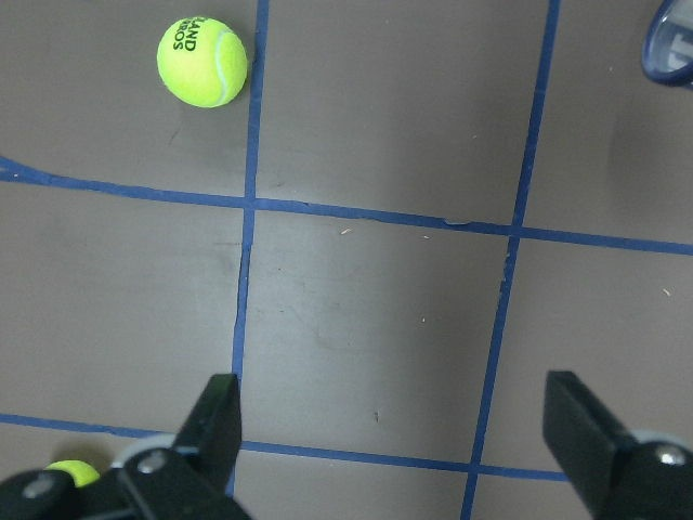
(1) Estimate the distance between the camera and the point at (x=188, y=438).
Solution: 0.110 m
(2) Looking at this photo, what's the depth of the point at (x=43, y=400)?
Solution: 0.489 m
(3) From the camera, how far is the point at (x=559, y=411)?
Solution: 0.133 m
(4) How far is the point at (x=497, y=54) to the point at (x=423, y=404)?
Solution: 0.323 m
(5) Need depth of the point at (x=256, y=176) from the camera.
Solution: 0.446 m
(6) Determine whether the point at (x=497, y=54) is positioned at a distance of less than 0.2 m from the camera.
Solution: nope
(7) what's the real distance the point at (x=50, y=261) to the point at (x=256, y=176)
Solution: 0.206 m
